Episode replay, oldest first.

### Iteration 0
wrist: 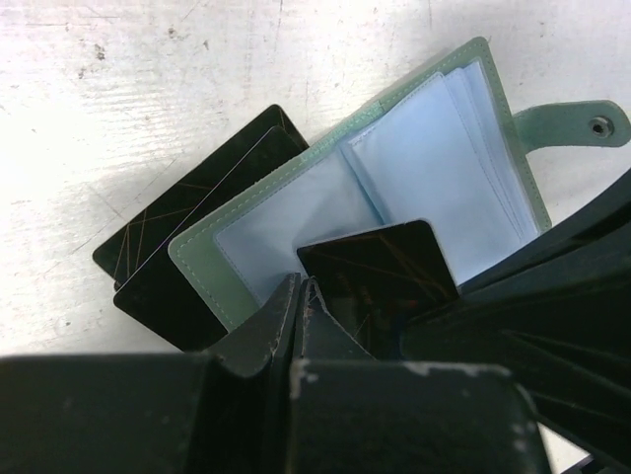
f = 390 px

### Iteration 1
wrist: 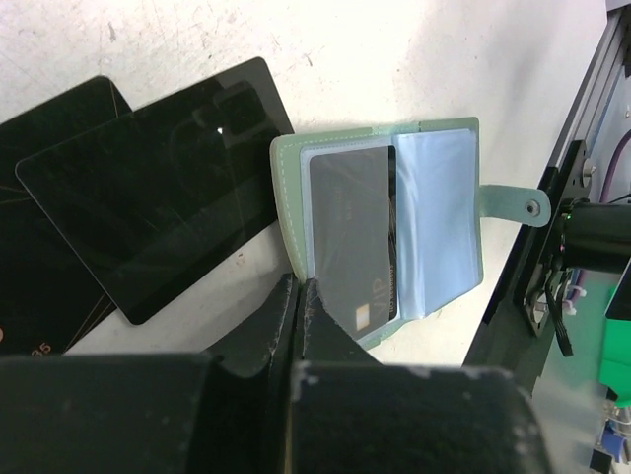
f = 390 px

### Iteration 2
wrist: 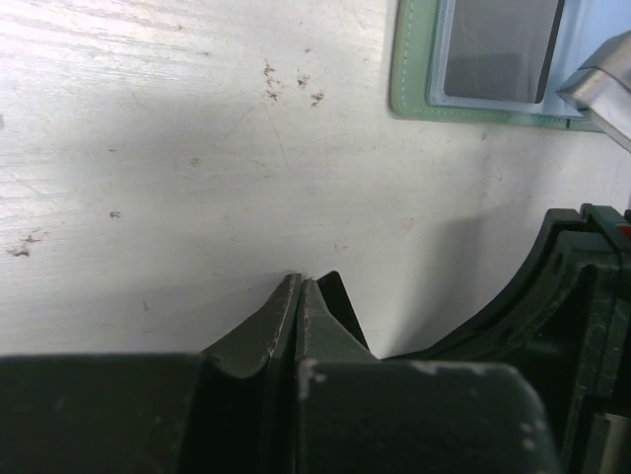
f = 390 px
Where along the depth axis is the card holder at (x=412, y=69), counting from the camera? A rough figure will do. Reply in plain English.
The range from the camera to the card holder at (x=412, y=69) is 0.14 metres.
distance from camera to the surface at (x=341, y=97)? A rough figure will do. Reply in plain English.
Looking through the camera, the surface at (x=341, y=97) is about 0.14 metres away.
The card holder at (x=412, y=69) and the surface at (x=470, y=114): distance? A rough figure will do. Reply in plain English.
In the real scene, the card holder at (x=412, y=69) and the surface at (x=470, y=114) are separated by 0.03 metres, point to point.
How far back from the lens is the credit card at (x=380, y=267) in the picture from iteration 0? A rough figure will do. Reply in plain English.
The camera is separated from the credit card at (x=380, y=267) in the picture from iteration 0 by 0.13 metres.
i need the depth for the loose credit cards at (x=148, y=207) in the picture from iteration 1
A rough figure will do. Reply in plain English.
Looking through the camera, the loose credit cards at (x=148, y=207) in the picture from iteration 1 is about 0.11 metres away.
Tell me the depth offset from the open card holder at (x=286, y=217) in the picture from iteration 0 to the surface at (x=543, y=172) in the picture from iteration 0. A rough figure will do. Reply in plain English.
The extra depth of the surface at (x=543, y=172) in the picture from iteration 0 over the open card holder at (x=286, y=217) in the picture from iteration 0 is 0.06 metres.
